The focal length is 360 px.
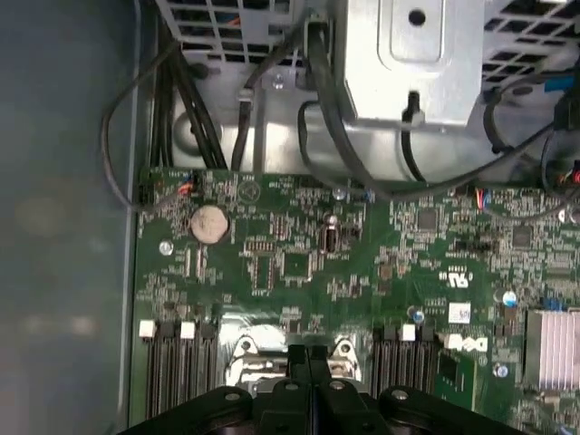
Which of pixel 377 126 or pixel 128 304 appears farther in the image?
pixel 128 304

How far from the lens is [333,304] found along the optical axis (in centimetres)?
20.3

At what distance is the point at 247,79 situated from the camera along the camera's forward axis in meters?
0.214

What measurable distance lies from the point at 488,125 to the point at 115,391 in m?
0.244

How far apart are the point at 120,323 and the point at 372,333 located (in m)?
0.137

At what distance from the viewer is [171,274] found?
0.649 ft

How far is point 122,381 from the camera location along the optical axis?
0.190m

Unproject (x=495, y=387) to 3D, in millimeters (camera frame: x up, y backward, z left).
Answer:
(-97, -208, -121)

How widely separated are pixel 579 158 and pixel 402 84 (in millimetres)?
172

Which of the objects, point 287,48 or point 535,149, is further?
point 535,149

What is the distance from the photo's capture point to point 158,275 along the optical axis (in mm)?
197

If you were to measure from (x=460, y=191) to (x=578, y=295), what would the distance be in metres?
0.095

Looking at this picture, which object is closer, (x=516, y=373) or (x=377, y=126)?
(x=377, y=126)

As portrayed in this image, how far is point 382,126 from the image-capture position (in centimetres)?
12.9

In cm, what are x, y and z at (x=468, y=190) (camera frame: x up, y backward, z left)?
(1.7, -19.9, -10.0)

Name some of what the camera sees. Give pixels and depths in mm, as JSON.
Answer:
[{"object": "green motherboard", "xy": [300, 263], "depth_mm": 202}]

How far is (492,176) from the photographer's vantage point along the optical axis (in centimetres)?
21.8

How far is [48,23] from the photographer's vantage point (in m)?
0.117
